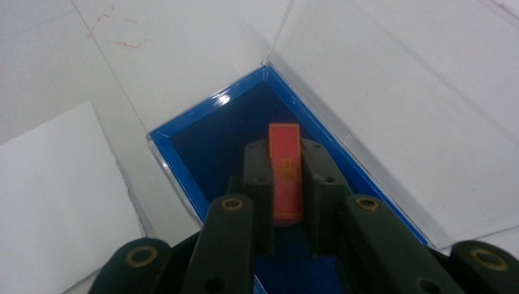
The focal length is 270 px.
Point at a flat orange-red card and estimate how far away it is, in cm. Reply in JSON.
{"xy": [285, 170], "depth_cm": 9.1}
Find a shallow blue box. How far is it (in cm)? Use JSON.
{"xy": [208, 141], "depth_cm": 14.7}
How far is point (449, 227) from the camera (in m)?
0.143
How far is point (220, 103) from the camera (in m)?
0.155
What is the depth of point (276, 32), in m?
0.195
